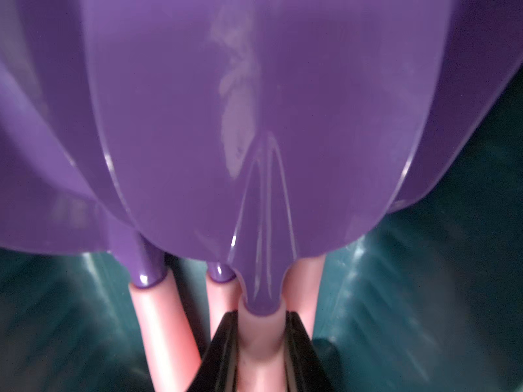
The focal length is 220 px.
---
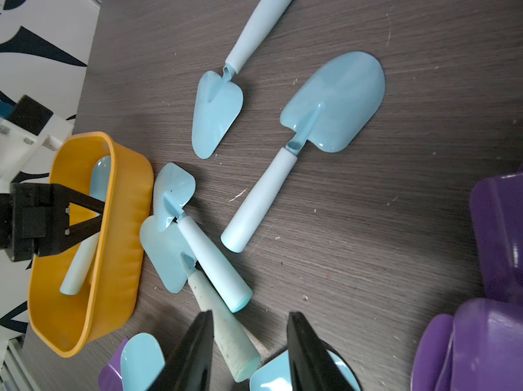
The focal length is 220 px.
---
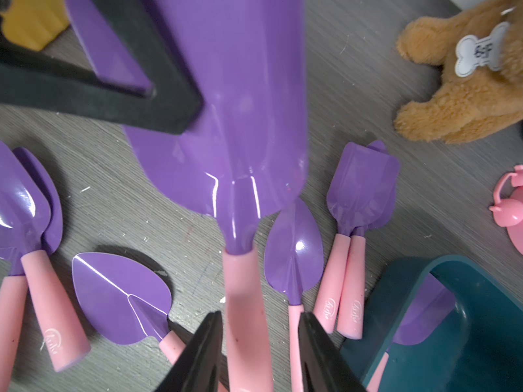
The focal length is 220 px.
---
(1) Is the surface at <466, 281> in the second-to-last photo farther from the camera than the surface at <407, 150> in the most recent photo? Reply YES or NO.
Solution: NO
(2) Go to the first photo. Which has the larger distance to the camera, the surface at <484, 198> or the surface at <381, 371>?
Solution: the surface at <381, 371>
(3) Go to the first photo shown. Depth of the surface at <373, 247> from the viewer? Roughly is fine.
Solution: approximately 11 cm
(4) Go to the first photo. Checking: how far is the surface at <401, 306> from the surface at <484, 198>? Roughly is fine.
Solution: approximately 6 cm
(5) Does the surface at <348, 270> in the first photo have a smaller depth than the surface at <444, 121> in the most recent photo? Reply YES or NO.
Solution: YES
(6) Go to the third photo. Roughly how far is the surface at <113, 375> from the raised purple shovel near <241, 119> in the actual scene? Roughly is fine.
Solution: approximately 28 cm
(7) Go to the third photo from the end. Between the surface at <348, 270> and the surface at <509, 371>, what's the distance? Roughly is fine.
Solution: approximately 6 cm
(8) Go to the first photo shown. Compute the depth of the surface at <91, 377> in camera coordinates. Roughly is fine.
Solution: approximately 11 cm
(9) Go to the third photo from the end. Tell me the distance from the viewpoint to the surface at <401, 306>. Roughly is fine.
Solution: approximately 10 cm
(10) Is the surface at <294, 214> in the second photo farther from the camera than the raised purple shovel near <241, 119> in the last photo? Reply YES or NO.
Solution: YES
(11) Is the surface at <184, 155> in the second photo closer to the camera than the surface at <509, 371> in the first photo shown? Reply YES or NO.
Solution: NO
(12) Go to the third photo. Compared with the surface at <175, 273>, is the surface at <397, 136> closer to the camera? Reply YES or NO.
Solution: NO
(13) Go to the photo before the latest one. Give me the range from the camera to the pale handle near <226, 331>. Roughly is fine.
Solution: approximately 19 cm
